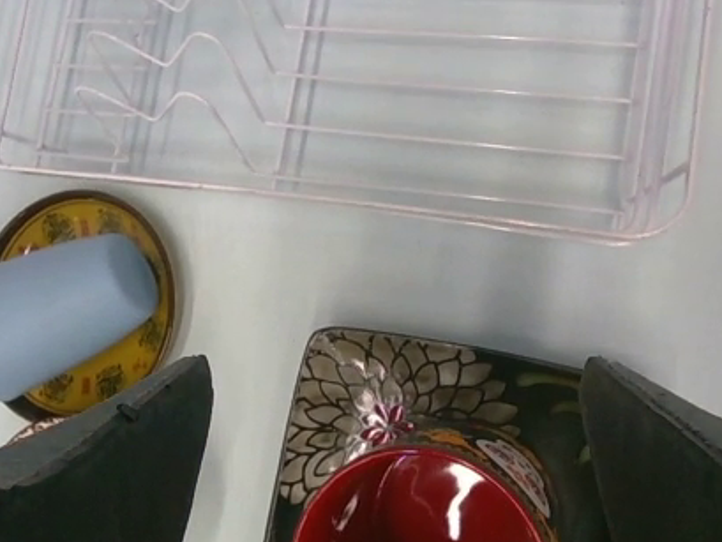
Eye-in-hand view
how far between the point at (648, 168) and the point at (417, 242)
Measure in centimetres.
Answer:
About 13.0 cm.
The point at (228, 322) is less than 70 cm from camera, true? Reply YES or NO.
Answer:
YES.
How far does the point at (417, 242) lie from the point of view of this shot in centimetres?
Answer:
About 39.4 cm.
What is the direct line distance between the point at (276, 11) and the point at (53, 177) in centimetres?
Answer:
About 18.6 cm.
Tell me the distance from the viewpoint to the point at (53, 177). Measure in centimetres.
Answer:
About 47.7 cm.
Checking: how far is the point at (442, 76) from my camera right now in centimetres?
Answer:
About 40.2 cm.
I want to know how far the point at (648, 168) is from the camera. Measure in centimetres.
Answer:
About 36.1 cm.
